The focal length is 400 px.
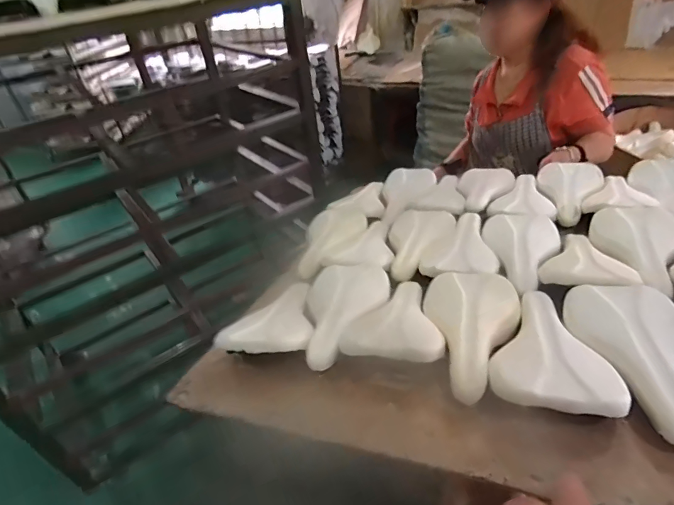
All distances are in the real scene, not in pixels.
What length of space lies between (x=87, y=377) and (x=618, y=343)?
233.7 centimetres

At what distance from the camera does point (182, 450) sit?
2.041 m

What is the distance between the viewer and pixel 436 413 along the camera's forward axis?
1.432 ft

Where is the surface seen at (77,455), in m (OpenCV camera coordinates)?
(-0.940, 0.738, 1.464)

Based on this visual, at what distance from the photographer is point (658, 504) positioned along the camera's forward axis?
1.060ft

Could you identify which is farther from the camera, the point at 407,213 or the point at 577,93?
the point at 577,93

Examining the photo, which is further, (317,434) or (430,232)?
(430,232)

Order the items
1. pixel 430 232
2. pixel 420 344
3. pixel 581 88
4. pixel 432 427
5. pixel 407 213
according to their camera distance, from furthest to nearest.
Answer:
pixel 581 88 → pixel 407 213 → pixel 430 232 → pixel 420 344 → pixel 432 427

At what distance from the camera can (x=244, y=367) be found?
0.562m

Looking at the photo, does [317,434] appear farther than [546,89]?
No

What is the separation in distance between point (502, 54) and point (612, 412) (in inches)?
44.02

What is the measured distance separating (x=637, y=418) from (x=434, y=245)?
1.299 feet

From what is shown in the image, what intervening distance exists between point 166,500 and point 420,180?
1968 millimetres

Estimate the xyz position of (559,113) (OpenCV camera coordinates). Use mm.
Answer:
(621, -388, 1092)

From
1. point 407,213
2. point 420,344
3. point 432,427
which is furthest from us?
point 407,213

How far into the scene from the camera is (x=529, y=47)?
1.102 meters

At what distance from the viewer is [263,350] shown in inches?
20.21

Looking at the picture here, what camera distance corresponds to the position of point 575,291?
1.731 feet

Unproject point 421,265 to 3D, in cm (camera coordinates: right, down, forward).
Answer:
(14.6, 2.2, 67.6)

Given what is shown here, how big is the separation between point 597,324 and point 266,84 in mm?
2490

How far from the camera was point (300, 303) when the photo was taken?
63.3 cm

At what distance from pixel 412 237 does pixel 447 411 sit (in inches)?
15.09

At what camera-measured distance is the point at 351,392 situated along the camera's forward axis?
0.483 meters
